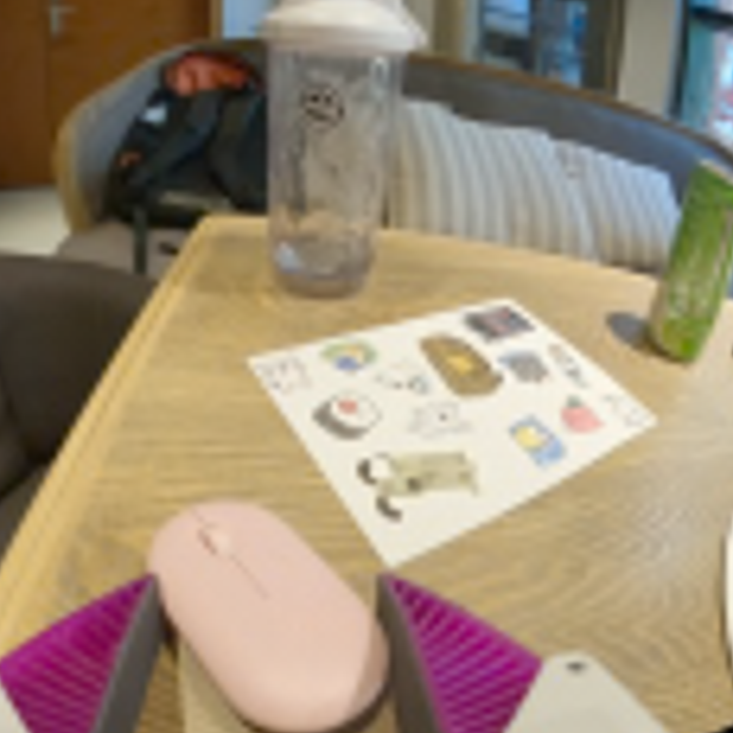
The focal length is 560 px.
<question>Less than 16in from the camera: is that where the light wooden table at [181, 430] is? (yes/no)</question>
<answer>Yes.</answer>
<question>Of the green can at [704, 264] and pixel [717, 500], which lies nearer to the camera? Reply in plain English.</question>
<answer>Comparing the green can at [704, 264] with pixel [717, 500], the nearer to the camera is pixel [717, 500].</answer>
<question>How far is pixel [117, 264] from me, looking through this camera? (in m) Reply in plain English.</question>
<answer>Measured from the camera, pixel [117, 264] is 0.883m away.</answer>
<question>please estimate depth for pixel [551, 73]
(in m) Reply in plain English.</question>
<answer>The z-distance from the camera to pixel [551, 73] is 2.354m.</answer>
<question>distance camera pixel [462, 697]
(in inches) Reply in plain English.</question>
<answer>From the lens, pixel [462, 697] is about 3.8in away.</answer>
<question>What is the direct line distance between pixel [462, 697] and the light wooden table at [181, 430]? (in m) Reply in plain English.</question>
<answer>The Euclidean distance from pixel [462, 697] to the light wooden table at [181, 430] measures 0.205m.</answer>
